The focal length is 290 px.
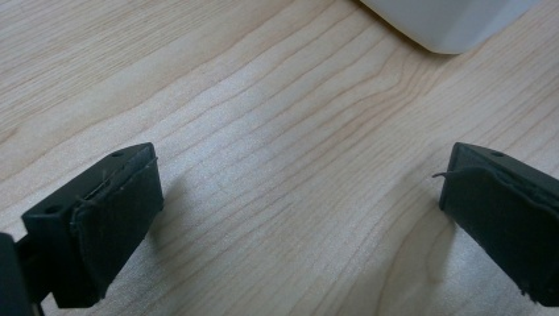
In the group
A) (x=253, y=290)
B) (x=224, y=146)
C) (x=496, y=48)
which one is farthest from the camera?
(x=496, y=48)

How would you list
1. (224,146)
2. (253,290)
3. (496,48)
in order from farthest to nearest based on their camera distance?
(496,48) > (224,146) > (253,290)

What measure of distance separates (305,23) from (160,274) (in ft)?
0.462

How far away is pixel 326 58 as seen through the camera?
147 mm

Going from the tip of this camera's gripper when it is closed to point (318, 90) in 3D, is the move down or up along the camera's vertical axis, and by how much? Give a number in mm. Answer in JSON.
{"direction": "up", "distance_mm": 35}

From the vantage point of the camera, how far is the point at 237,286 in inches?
4.19

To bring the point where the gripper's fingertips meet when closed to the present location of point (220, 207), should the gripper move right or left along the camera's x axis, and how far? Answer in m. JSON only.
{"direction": "left", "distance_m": 0.034}

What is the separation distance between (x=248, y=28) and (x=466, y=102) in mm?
118

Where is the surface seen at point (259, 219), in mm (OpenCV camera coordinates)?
(-8, 25, 116)

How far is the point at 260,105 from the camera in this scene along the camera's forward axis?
136mm

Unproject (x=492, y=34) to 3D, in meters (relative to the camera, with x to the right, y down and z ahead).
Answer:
(0.106, -0.062, 0.141)

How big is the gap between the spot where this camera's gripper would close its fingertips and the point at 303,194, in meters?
0.016

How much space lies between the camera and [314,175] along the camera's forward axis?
12.4 cm

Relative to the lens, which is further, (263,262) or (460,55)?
(460,55)

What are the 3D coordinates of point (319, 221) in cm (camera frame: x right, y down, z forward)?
(1.6, 2.6, 11.7)

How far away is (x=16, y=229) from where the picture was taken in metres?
0.110

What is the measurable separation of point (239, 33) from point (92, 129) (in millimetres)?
86

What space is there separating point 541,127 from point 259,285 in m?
0.150

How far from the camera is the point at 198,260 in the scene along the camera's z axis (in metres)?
0.110

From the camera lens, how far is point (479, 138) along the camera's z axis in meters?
0.134

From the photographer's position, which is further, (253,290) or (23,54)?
(23,54)

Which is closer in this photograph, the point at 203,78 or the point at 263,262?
the point at 263,262

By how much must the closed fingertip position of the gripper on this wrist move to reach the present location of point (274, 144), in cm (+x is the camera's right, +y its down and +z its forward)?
(-1.2, -0.8, 1.7)

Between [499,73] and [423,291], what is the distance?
0.390ft

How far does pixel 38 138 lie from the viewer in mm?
125

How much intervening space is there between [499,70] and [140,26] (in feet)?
0.626

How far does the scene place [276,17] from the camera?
6.18 inches
